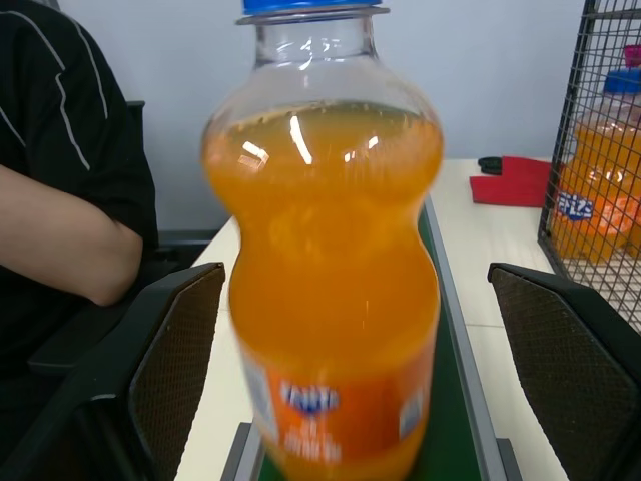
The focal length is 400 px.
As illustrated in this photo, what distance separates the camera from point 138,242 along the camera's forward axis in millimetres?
511

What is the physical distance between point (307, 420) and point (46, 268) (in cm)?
42.7

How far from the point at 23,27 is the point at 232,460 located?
54.4cm

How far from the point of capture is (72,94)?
0.467m

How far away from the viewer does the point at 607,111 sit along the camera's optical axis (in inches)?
12.04

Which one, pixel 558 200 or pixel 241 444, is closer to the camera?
pixel 241 444

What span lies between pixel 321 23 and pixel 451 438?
0.148m

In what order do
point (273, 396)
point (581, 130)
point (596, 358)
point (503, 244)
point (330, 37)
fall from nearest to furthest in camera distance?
point (596, 358) → point (330, 37) → point (273, 396) → point (581, 130) → point (503, 244)

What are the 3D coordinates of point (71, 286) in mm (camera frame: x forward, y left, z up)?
(460, 291, -53)

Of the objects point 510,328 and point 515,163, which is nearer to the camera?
point 510,328

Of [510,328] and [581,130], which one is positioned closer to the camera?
[510,328]

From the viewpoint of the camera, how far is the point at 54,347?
0.442 meters

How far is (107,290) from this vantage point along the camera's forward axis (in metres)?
0.477

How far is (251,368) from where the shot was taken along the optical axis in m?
0.125

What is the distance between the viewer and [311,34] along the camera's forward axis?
0.288 feet

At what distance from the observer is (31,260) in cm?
41.3

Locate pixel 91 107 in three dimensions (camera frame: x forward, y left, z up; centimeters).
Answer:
(48.3, 28.1, 16.5)

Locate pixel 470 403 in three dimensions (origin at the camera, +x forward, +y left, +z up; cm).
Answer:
(16.4, -6.3, -6.8)

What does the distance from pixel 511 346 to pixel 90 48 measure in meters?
0.604

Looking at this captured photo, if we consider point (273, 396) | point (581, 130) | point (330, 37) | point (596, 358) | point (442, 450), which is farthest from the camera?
point (581, 130)

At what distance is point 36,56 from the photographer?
1.498 ft

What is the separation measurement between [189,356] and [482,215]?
0.441 m

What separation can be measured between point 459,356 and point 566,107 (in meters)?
0.268
